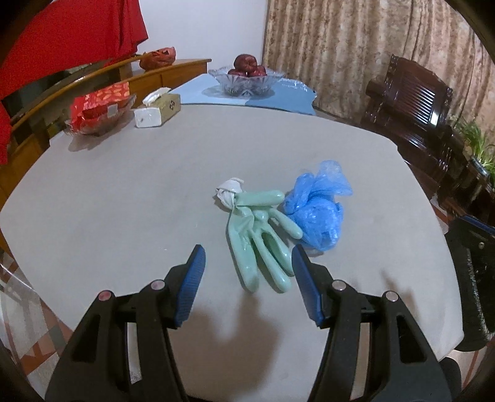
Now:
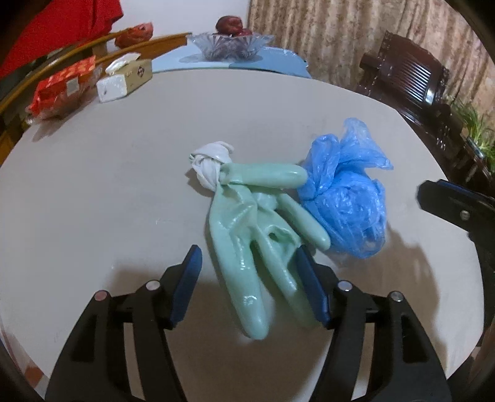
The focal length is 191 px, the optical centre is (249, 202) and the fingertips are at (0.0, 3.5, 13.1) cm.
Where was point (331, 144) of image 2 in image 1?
[309, 179]
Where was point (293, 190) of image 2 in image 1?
[280, 208]
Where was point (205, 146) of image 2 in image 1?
[225, 182]
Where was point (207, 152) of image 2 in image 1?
[226, 187]
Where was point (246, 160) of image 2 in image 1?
[253, 187]
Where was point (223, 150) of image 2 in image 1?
[236, 184]
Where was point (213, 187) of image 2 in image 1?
[231, 207]
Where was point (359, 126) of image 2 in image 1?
[333, 165]
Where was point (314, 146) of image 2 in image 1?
[298, 180]
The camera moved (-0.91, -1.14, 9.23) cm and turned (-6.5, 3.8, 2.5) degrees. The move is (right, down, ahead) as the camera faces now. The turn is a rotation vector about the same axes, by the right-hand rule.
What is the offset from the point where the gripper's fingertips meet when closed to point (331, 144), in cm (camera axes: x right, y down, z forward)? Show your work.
Same point in image 1: (309, 179)
Lens distortion: too large to triangulate
Depth by eye ~ 13.7 cm
Right of the camera ~ 6.6 cm
Down from the camera ~ -4.6 cm
From the fingertips = (right, down, depth) - fingertips = (6.6, -4.6, 13.7) - (0.0, 3.5, 13.1) = (6.6, -8.1, 0.6) cm
Between the fingers? no
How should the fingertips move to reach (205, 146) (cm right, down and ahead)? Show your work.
Same point in image 1: (225, 182)
Lens distortion: too large to triangulate
Depth by eye ~ 15.0 cm
Right of the camera ~ -3.6 cm
Down from the camera ~ -4.7 cm
From the fingertips = (right, down, depth) - fingertips = (-3.6, -4.7, 15.0) - (0.0, 3.5, 13.1) = (-3.6, -8.2, 1.9) cm
Between the fingers? no
